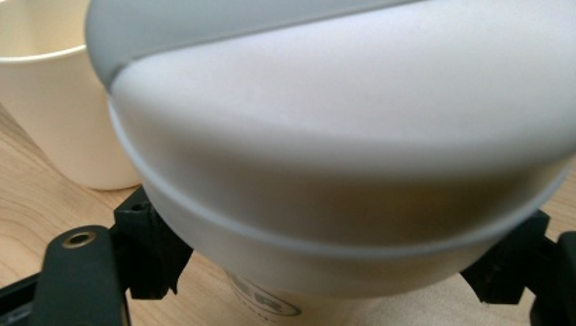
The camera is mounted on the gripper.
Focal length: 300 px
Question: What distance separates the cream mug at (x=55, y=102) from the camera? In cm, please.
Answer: 13.0 cm

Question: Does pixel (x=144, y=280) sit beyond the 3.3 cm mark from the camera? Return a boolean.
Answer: true

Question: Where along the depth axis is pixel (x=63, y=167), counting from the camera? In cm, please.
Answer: 16.5 cm

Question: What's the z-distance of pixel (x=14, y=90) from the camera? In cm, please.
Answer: 12.6 cm

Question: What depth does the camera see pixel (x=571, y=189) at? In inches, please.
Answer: 7.2 in

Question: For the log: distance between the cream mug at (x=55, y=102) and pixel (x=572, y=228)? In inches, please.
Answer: 10.8 in

